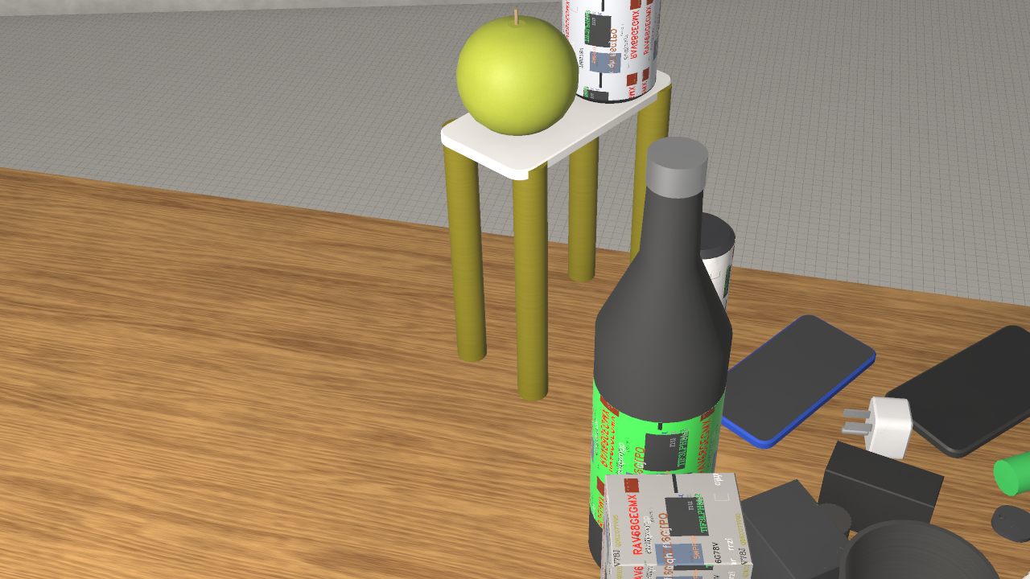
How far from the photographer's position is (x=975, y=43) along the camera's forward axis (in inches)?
116.83

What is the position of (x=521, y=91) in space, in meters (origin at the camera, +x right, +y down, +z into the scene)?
(0.004, -0.123, 0.716)

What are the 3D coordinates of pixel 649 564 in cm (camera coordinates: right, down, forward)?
(6.9, 14.2, 59.6)

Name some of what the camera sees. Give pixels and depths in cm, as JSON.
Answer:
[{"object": "bottle", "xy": [660, 341], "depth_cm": 60.8}, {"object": "box", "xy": [878, 487], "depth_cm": 73.0}]

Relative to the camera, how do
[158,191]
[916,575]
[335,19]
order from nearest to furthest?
[916,575] → [158,191] → [335,19]

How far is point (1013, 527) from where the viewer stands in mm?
758

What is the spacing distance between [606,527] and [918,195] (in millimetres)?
2007

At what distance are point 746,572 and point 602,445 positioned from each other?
4.58 inches

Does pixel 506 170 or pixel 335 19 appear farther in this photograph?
pixel 335 19

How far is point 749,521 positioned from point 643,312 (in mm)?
179

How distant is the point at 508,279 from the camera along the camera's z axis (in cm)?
97.6

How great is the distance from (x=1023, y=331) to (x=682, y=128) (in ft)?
5.978

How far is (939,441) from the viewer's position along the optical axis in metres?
0.813

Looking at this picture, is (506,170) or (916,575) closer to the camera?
(916,575)

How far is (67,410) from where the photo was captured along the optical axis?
86.5 centimetres

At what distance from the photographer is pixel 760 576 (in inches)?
28.04

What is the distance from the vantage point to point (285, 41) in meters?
3.051

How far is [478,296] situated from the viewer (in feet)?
2.818
